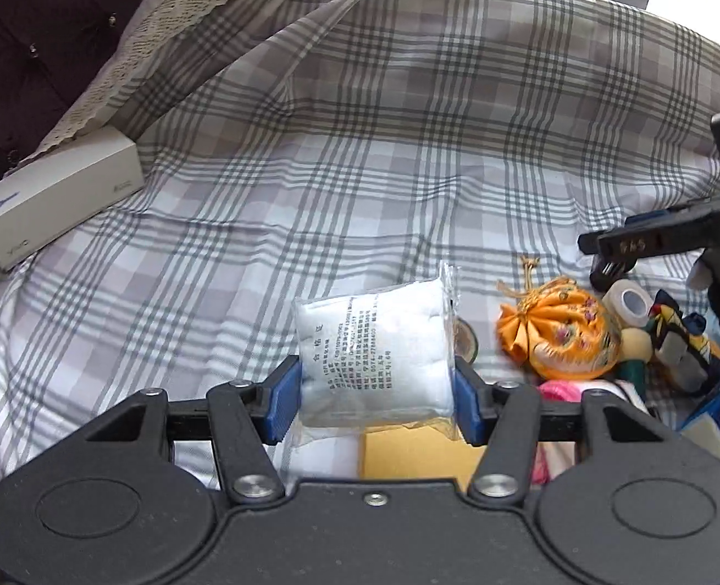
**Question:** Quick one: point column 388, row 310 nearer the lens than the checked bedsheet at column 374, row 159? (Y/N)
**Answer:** Y.

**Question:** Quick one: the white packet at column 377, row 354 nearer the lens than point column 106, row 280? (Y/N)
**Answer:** Y.

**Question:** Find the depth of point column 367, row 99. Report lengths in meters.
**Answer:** ~0.416 meters.

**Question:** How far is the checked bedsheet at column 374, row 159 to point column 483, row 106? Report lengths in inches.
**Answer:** ~5.4 inches.

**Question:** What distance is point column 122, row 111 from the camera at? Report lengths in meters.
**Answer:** ~0.382 meters.

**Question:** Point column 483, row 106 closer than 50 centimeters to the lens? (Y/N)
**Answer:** Y.

